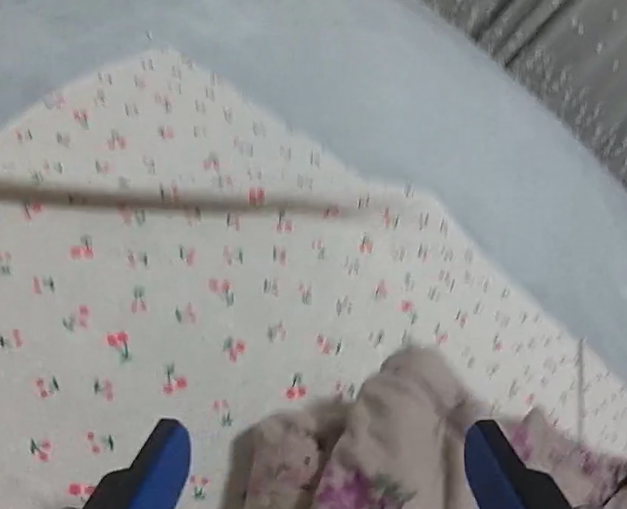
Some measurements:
* **shallower of point (x=85, y=93) and point (x=82, y=305):** point (x=82, y=305)
* **point (x=177, y=82) depth from viewpoint:** 37.4 cm
* **lens-to-point (x=97, y=218) distance:** 25.9 cm
* **estimated 3D distance, point (x=601, y=230) to point (x=85, y=93):** 86.0 cm
* **point (x=601, y=230) distance to camera:** 76.7 cm
